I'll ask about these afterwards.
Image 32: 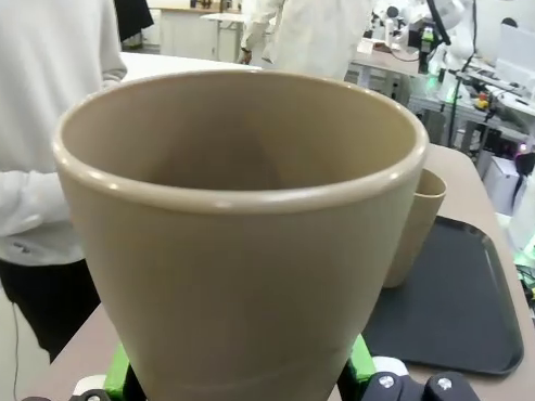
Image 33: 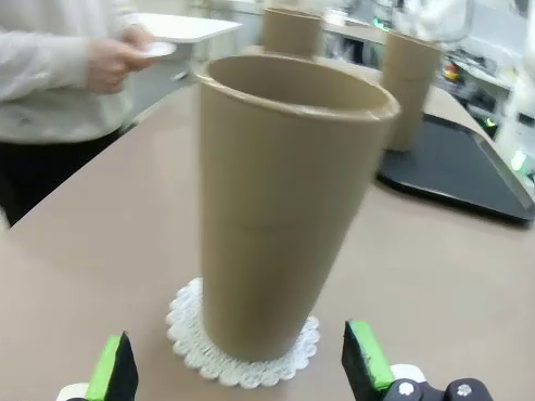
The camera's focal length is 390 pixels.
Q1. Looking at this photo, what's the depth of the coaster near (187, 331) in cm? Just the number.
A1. 22.3

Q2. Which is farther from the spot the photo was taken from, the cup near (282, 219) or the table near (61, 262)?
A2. table

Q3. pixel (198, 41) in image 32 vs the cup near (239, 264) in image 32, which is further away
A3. pixel (198, 41) in image 32

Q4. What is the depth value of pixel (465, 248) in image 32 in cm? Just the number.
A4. 63.1

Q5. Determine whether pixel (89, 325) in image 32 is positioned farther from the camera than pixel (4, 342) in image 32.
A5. nope

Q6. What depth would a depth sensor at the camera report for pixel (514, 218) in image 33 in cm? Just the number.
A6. 42.6

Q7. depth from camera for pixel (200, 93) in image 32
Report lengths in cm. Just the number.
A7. 10.4

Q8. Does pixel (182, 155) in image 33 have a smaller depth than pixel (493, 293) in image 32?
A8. yep

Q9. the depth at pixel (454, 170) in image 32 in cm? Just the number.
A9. 93.8

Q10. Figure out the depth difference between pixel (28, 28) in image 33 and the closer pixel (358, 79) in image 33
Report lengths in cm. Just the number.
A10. 25.2

